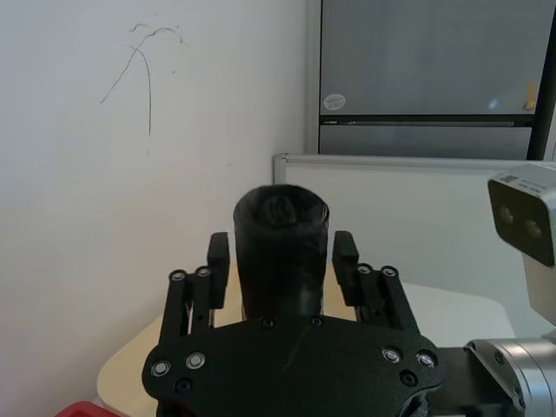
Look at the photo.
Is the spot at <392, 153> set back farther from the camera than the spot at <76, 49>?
Yep
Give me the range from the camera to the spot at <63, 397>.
386 mm
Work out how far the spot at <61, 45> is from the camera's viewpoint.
351 mm
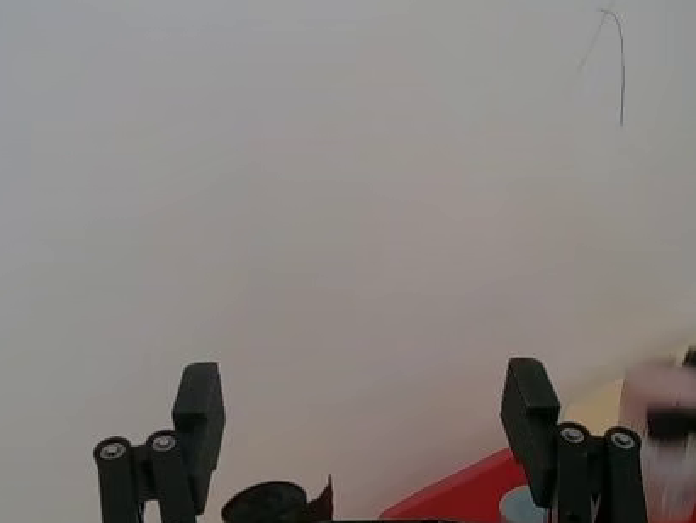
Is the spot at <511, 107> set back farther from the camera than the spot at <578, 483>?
Yep
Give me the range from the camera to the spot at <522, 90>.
615 mm
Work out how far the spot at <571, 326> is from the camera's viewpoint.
662 mm
